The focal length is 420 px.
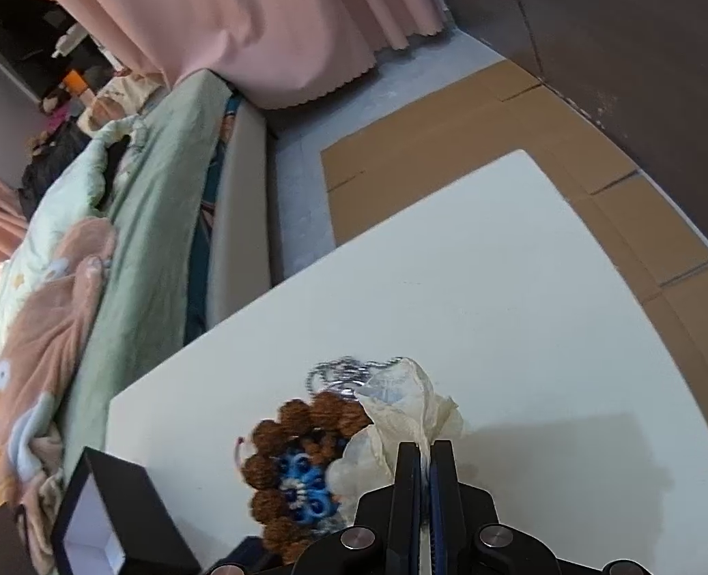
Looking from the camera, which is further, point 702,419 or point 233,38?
point 233,38

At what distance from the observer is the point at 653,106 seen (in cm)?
53.1

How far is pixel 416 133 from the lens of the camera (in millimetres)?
1127

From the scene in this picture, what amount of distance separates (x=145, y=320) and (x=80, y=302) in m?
0.172

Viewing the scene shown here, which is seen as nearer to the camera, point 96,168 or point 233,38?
point 96,168

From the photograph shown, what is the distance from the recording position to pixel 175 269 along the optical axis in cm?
63.6

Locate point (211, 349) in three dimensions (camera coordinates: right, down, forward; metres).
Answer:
(-0.114, 0.046, 0.319)

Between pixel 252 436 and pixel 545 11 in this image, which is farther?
pixel 545 11

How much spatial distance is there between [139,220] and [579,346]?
2.271ft

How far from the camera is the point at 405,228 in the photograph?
27.0cm

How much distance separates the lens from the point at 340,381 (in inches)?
9.17

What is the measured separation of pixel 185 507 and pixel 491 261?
0.259m

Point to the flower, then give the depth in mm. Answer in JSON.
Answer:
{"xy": [407, 411], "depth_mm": 127}

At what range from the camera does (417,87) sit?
1283 mm

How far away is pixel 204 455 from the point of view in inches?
10.46

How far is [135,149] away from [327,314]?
90.2 cm

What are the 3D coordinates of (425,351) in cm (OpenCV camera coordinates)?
(3.7, 3.3, 21.3)

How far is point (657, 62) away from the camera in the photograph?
0.452m
